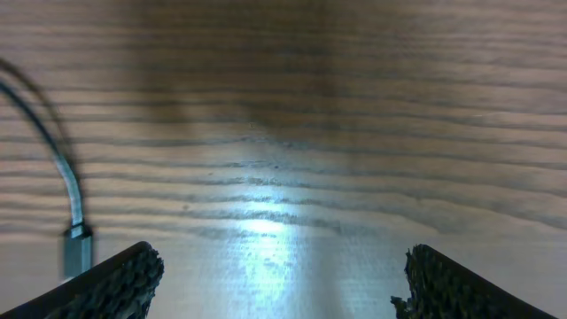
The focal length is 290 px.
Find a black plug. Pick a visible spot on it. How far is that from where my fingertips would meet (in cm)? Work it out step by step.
Where the fingertips would meet: pixel (282, 261), depth ~ 9.5 cm
Black plug: pixel (77, 235), depth ~ 15.8 cm
Forward = object depth - fingertip depth = 15.8 - 9.5 = 6.3 cm
Right of the fingertips ~ -11.5 cm
Down from the fingertips ~ 0.8 cm
Distance = sqrt(forward**2 + right**2 + down**2) = sqrt(6.3**2 + (-11.5)**2 + 0.8**2) = 13.1 cm
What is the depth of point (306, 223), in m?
0.164
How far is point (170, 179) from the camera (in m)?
0.154
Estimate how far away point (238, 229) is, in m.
0.163
